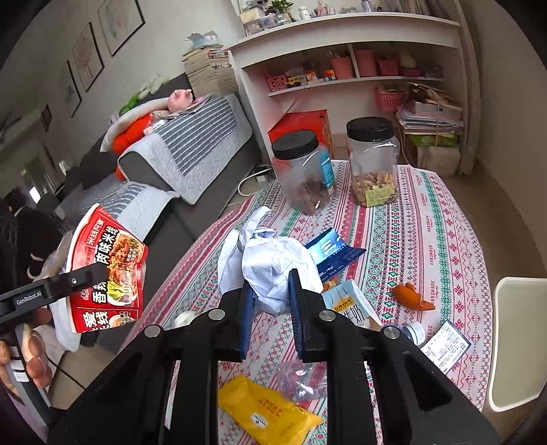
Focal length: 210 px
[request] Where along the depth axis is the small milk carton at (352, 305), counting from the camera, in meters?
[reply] approx. 0.223 m
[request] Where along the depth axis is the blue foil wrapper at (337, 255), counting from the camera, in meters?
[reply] approx. 0.350 m
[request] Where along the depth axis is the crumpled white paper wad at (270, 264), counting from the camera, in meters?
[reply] approx. 0.110 m
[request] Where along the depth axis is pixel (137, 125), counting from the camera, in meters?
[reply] approx. 0.750 m
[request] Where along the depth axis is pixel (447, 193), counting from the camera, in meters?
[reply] approx. 0.362 m
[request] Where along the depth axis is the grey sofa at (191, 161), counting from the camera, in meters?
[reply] approx. 0.798 m
